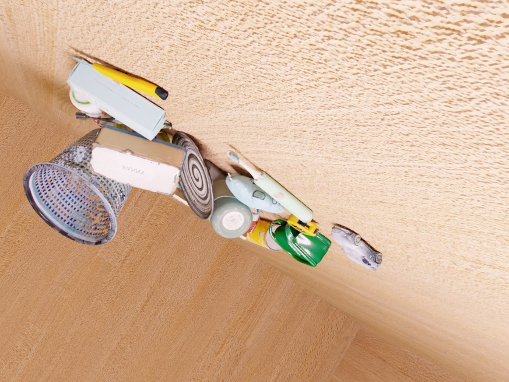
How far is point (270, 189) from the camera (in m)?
0.899
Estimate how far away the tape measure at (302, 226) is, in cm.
105.6
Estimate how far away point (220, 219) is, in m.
1.373
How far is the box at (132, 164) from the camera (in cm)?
99.6
